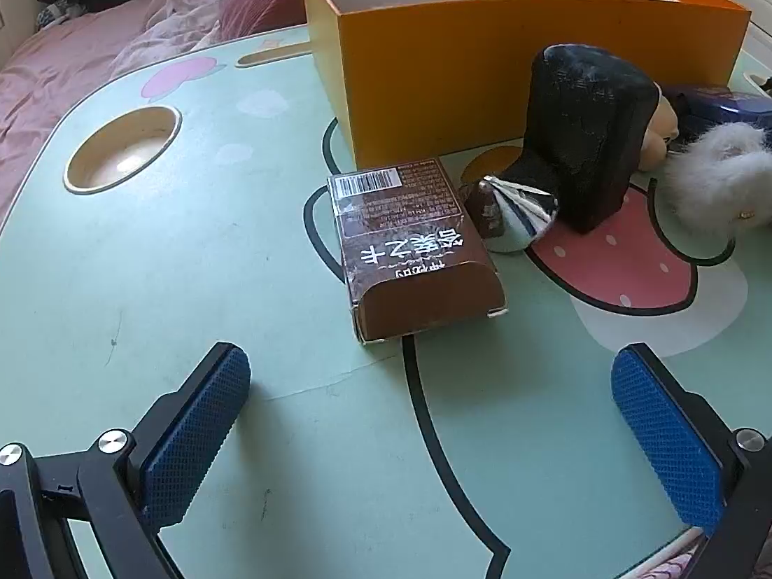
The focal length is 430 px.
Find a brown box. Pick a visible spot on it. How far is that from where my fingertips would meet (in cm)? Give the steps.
Where the fingertips would meet: at (427, 339), depth ≈ 13.1 cm
Brown box: at (410, 247), depth ≈ 12.0 cm
Ahead = object depth − fingertip depth = 12.0 − 13.1 = -1.1 cm
Right of the fingertips ≈ -0.5 cm
Down from the fingertips ≈ -2.9 cm
Straight-line distance = √(ahead² + right² + down²) = √((-1.1)² + (-0.5)² + (-2.9)²) = 3.1 cm
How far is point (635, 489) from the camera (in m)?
0.089
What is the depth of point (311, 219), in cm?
15.6
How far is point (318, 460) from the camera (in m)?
0.097
